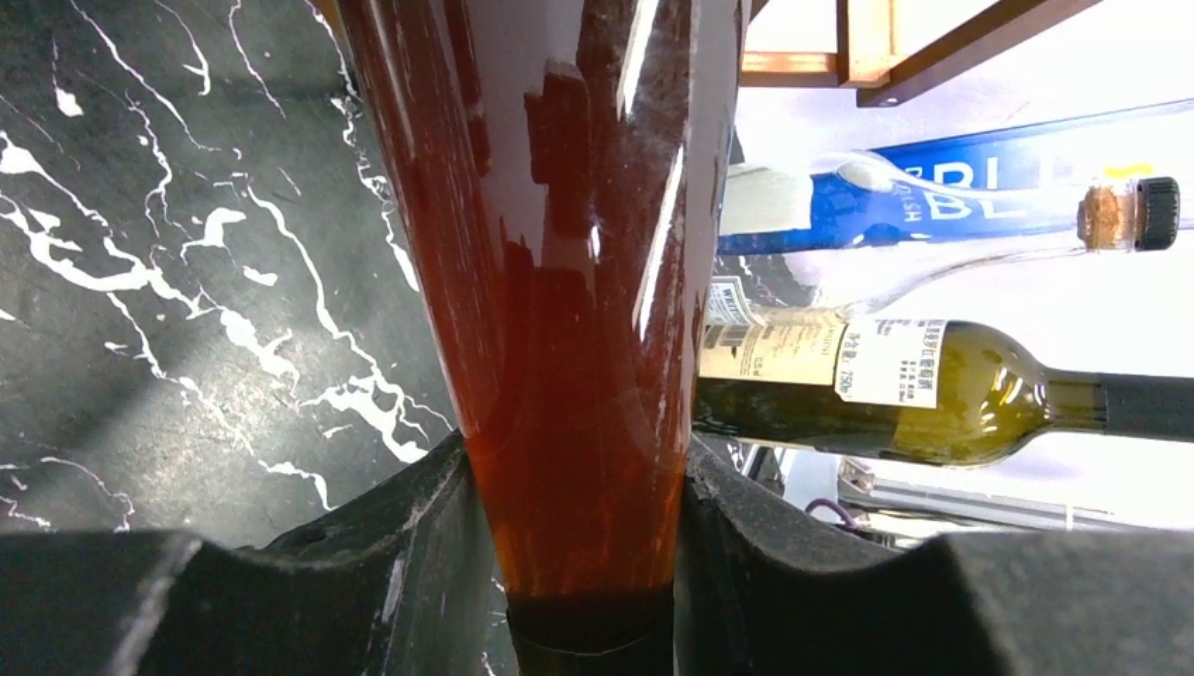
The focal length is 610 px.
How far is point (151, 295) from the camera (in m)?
0.183
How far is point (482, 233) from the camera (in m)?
0.086
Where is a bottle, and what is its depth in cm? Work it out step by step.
Position in the image: (927, 390)
Edge pixels: (941, 463), (950, 321)
Apparent size = √((950 - 941)² + (463 - 321)²) = 142 px
True size ≈ 6.9 cm
Distance = focal length · true size / apparent size = 610 · 6.9 / 142 = 29.6 cm
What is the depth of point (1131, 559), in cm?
3.3
